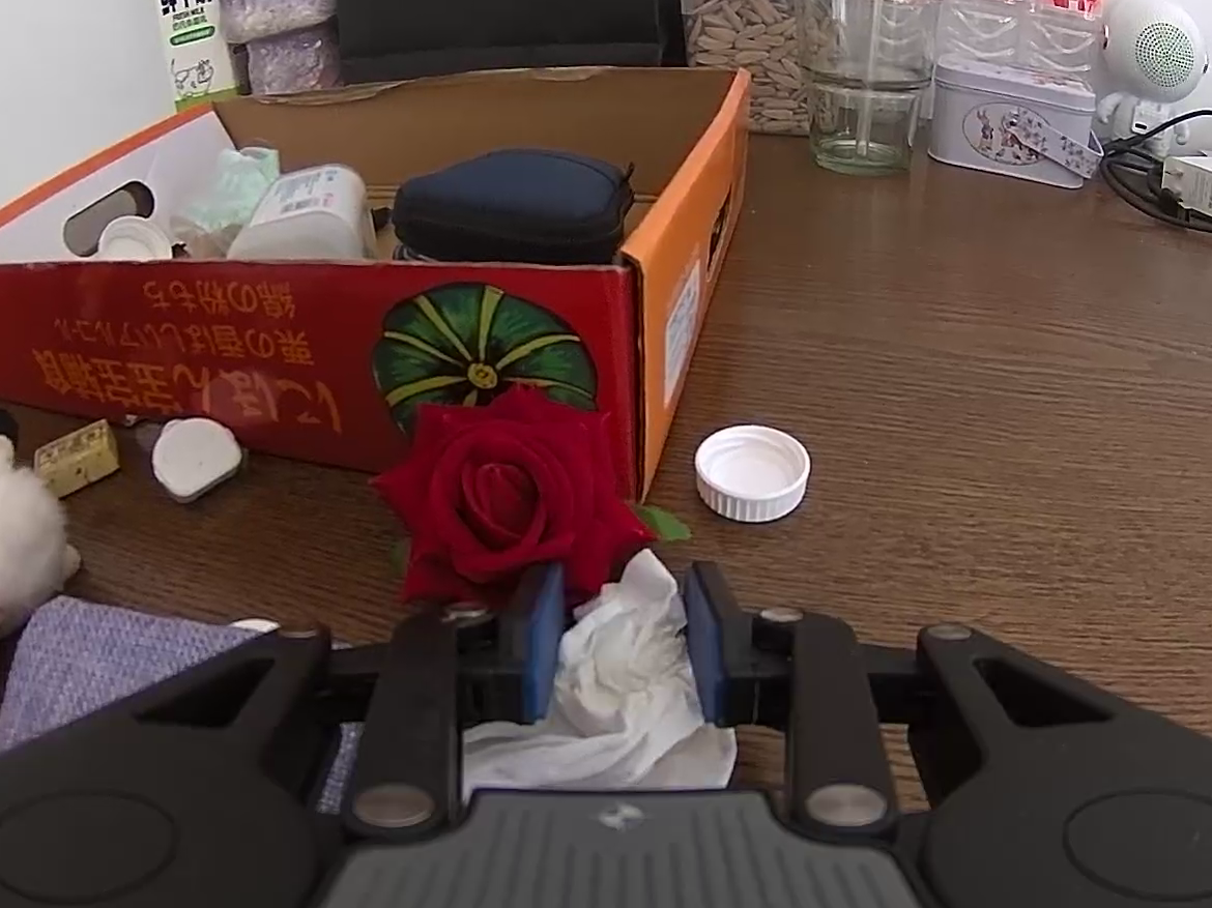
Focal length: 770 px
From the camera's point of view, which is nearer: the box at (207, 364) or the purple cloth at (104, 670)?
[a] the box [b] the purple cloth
[b] the purple cloth
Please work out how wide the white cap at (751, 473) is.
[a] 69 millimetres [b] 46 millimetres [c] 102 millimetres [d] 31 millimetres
[d] 31 millimetres
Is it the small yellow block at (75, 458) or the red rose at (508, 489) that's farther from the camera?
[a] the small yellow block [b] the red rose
[a] the small yellow block
